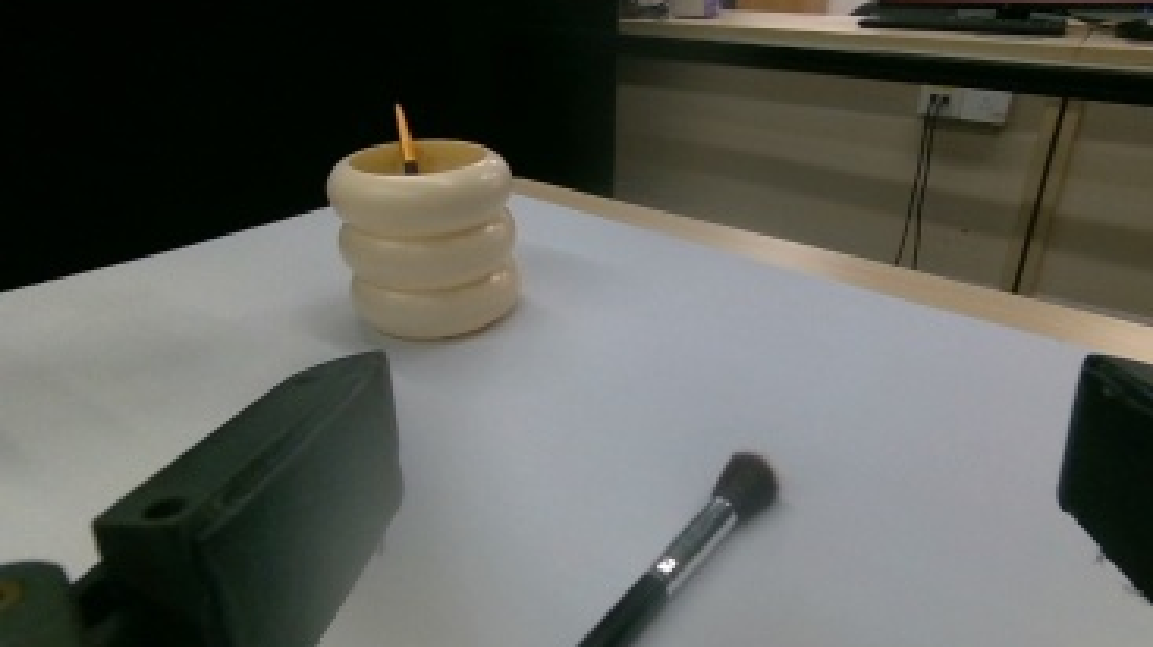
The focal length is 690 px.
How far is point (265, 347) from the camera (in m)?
0.395
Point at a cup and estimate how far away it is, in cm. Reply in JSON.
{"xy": [425, 237], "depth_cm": 37.2}
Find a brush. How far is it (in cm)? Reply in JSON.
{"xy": [667, 573], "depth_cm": 24.1}
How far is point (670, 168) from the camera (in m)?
1.809
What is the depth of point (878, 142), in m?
1.501
